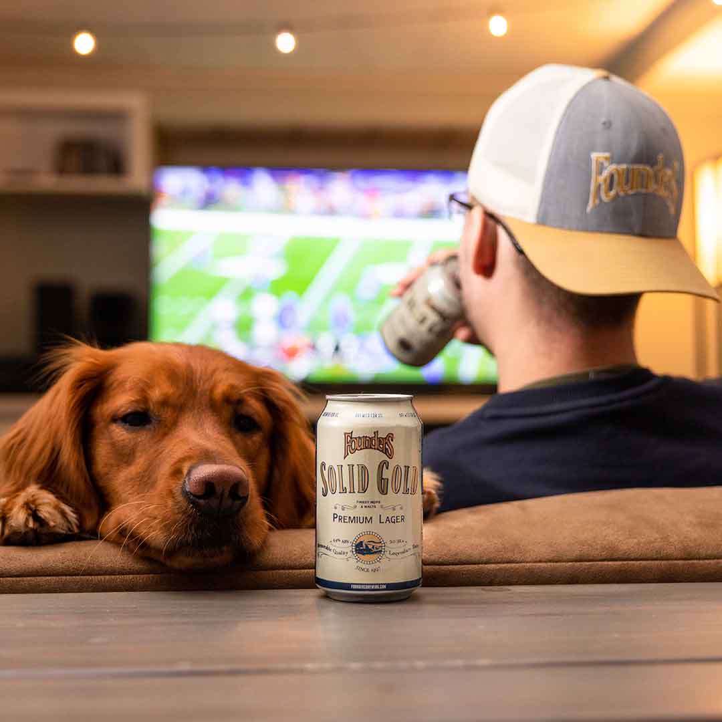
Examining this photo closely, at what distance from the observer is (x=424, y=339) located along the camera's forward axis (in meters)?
1.88

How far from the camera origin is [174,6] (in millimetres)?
4402

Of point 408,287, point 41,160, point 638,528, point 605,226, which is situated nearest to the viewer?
point 638,528

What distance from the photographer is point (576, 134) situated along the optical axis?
1447 millimetres

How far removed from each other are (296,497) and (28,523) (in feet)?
1.56

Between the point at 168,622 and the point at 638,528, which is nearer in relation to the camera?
the point at 168,622

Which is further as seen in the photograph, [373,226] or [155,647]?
[373,226]

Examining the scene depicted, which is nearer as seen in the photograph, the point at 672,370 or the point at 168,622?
the point at 168,622

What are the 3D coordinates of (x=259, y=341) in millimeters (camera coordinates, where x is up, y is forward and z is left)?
(123, 5395, 634)

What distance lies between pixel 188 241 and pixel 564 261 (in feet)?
13.9

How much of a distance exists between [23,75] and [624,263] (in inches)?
196

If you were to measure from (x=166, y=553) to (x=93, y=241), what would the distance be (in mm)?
4885

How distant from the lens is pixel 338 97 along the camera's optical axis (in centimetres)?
550

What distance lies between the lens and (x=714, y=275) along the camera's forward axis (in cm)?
510

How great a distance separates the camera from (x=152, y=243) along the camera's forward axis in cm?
527

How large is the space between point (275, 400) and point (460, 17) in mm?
3595

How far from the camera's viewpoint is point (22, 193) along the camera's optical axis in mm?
5121

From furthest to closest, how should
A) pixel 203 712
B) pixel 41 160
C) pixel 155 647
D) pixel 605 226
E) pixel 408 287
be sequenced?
pixel 41 160 → pixel 408 287 → pixel 605 226 → pixel 155 647 → pixel 203 712

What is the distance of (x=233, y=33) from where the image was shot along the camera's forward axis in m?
4.78

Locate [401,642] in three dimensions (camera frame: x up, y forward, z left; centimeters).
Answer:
(-22, 69, -3)

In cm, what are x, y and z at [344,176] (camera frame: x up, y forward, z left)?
(118, 555, 10)

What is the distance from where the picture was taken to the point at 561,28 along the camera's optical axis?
4.69m

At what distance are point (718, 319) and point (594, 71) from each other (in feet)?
13.5
